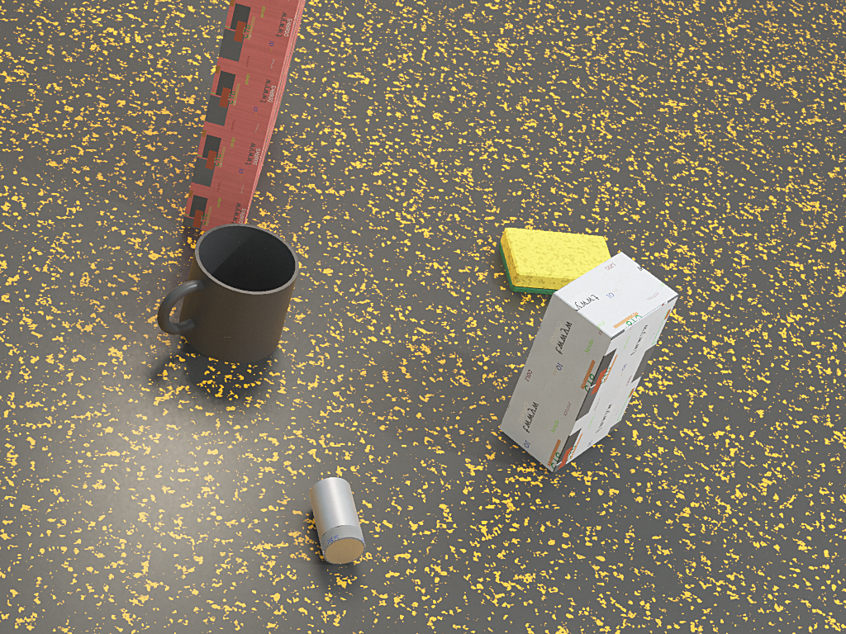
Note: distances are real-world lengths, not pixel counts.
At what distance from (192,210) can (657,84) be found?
0.625 m

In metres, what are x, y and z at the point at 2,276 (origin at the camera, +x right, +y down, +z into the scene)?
(-0.355, -0.035, 1.578)

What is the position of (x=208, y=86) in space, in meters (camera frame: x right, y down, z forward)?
(-0.212, -0.228, 1.848)

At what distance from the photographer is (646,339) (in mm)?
1536

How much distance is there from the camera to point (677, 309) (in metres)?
1.773

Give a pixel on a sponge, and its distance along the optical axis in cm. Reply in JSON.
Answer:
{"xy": [548, 258], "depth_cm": 174.2}

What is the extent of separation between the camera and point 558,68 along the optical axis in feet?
6.667

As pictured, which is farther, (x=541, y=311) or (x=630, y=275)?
(x=541, y=311)

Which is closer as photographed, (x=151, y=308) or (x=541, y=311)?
(x=151, y=308)

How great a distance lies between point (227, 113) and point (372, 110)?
1.029 feet

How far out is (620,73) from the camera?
80.93 inches

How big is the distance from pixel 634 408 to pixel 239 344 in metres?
0.359

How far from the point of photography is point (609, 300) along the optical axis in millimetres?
1499

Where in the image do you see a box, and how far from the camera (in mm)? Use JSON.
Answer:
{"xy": [586, 360], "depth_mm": 1493}

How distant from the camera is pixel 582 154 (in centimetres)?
192.2

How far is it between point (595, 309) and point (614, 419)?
0.157 metres

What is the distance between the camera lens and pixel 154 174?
1.727 metres

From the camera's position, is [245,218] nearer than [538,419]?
No

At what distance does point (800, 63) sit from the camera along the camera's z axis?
2.170 m
